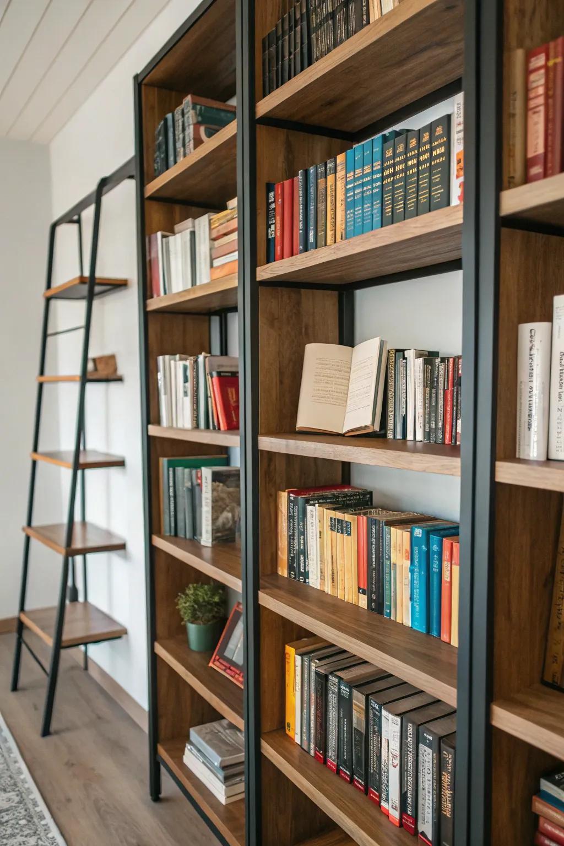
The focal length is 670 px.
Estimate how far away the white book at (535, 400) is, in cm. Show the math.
Opposite edges: (536, 322), (534, 461)
Real span ~ 20.4 cm
Span in pixels = sqrt((536 - 534)**2 + (461 - 322)**2) = 139 px
Depth = focal length * real span / span in pixels = 670 * 20.4 / 139 = 98.3 cm
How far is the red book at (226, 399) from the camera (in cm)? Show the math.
Opposite edges: (224, 373), (226, 431)
Real span ~ 16.4 cm
Span in pixels = sqrt((226 - 224)**2 + (431 - 373)**2) = 58 px
Depth = focal length * real span / span in pixels = 670 * 16.4 / 58 = 189.4 cm
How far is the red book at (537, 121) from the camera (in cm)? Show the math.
Opposite edges: (537, 48), (537, 180)
Real span ~ 18.7 cm
Span in pixels = 180 - 48 = 132 px
Depth = focal length * real span / span in pixels = 670 * 18.7 / 132 = 94.9 cm
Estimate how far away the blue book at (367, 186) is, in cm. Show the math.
Opposite edges: (367, 141), (367, 232)
Real span ~ 17.9 cm
Span in pixels = 232 - 141 = 91 px
Depth = focal length * real span / span in pixels = 670 * 17.9 / 91 = 131.8 cm
